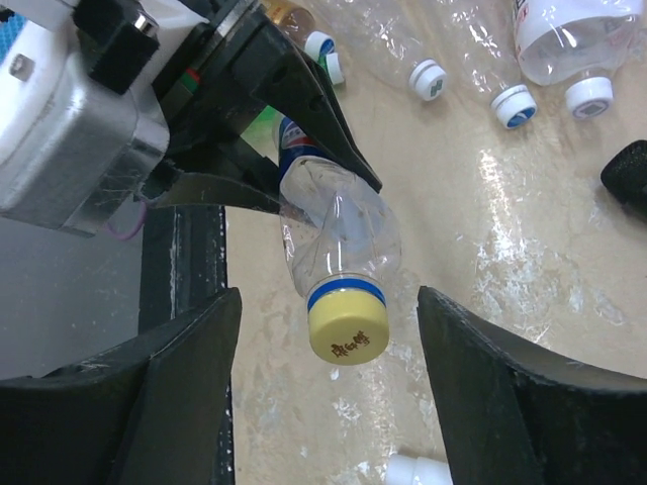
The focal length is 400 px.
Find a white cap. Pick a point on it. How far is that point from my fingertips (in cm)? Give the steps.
Where the fingertips would meet: at (327, 296), depth: about 14.9 cm
White cap: at (589, 96), depth: about 28.9 cm
Ahead = object depth - fingertip depth = 28.9 - 14.9 = 14.0 cm
Right of the fingertips: about 19.2 cm
Down from the fingertips: about -13.0 cm
Total distance = sqrt(ahead^2 + right^2 + down^2) = sqrt(14.0^2 + 19.2^2 + (-13.0)^2) = 27.1 cm
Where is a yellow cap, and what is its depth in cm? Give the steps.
Location: (347, 320)
Opposite edges: (309, 332), (387, 322)
Apparent size = sqrt((387 - 309)^2 + (332 - 322)^2) = 79 px
True size: about 2.8 cm
Distance from the camera = focal length * true size / apparent size = 400 * 2.8 / 79 = 14.2 cm
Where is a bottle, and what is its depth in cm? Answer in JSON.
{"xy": [573, 40], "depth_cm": 30.3}
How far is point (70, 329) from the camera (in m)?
0.47
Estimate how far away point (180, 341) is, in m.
0.09
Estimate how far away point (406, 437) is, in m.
0.32
